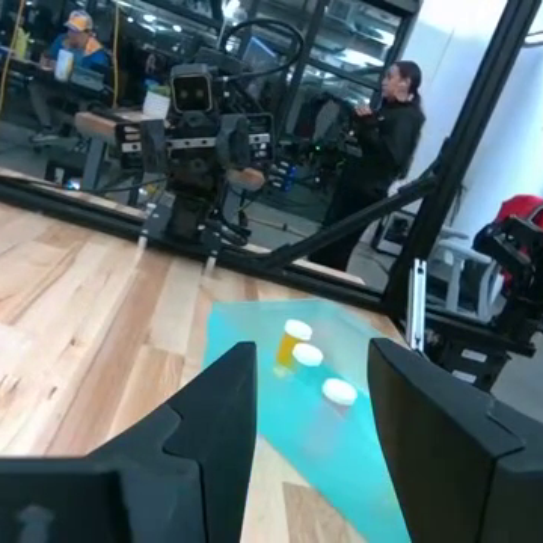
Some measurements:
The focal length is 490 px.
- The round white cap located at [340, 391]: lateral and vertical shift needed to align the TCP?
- 4.9cm to the right and 16.5cm down, roughly.
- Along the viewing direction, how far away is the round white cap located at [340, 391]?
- 39.2cm from the camera.
